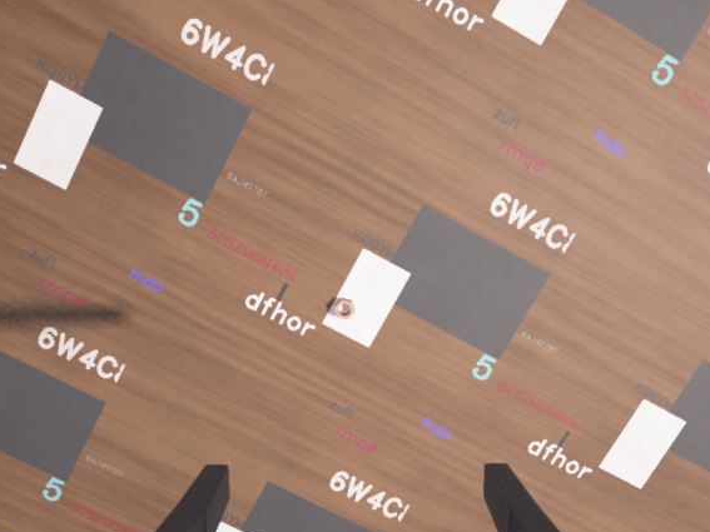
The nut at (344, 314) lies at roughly 35.4 centimeters from the camera.
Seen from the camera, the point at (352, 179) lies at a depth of 34.2 centimeters.
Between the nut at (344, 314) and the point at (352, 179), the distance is 9.2 centimeters.
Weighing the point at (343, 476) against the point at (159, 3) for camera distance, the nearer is the point at (159, 3).
